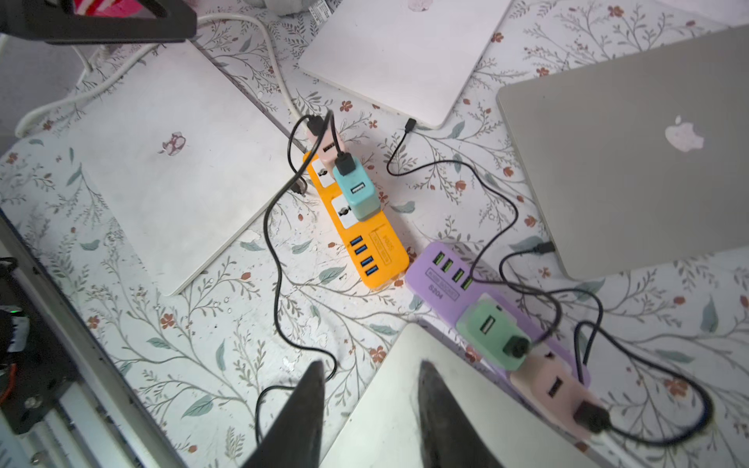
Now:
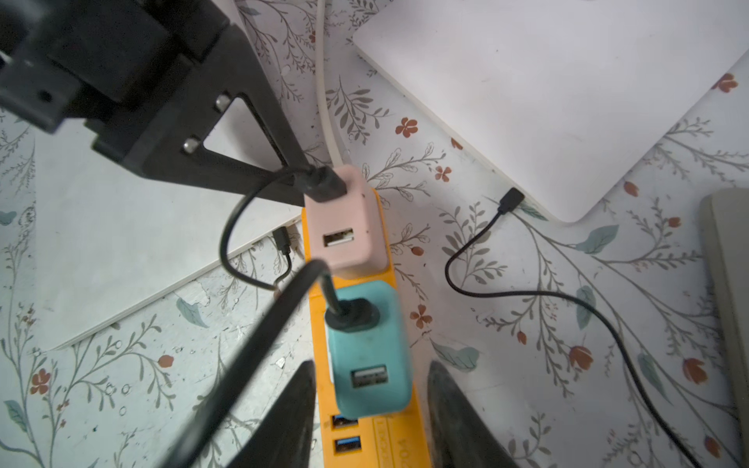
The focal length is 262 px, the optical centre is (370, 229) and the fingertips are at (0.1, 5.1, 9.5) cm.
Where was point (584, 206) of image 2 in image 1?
[443, 115]
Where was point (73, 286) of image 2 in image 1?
[171, 256]
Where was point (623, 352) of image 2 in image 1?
[477, 176]
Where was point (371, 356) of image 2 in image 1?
[357, 181]
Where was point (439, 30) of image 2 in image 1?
[348, 45]
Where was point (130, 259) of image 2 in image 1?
[202, 227]
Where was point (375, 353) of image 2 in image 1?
[358, 179]
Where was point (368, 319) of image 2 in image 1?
[350, 168]
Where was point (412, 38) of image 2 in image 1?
[334, 54]
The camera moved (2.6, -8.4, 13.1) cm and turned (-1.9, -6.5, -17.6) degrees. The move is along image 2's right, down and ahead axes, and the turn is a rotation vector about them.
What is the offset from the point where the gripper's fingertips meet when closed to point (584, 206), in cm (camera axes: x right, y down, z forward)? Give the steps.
Same point in image 1: (443, 115)
Lens distortion: small, but non-square pixels can throw off triangulation
Depth by eye ≈ 15.6 cm
Right of the camera = (x - centre x) * depth / focal length = (584 - 370) * 15.6 / 262 = 12.7 cm
Down from the camera = (y - centre y) * depth / focal length = (206 - 229) * 15.6 / 262 = -1.4 cm
Offset = (right, down, depth) - fingertips = (12.7, -1.4, 15.6) - (0.1, 5.1, 9.5) = (12.6, -6.5, 6.1) cm
Between the fingers? no
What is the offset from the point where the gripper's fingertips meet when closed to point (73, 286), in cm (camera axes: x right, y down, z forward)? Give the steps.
Same point in image 1: (171, 256)
Lens distortion: small
Without the rotation = (171, 256) rotated by (1.9, 6.5, 17.6) degrees = (216, 193)
Disparity in x = 216 - 73 = 143 px
Pixels from centre = 216 - 370 = -154 px
Depth = (focal length * move right - pixels from centre * move ahead) / disparity = (262 * 2.6 - (-154) * 13.1) / 143 = (681.2 - (-2017.4)) / 143 = 2698.6 / 143 = 18.9 cm
Right of the camera ≈ -21.5 cm
Down from the camera ≈ 3.9 cm
Offset = (right, down, depth) - fingertips = (-21.5, 3.9, 18.9) - (0.1, 5.1, 9.5) = (-21.6, -1.2, 9.4) cm
Between the fingers? no
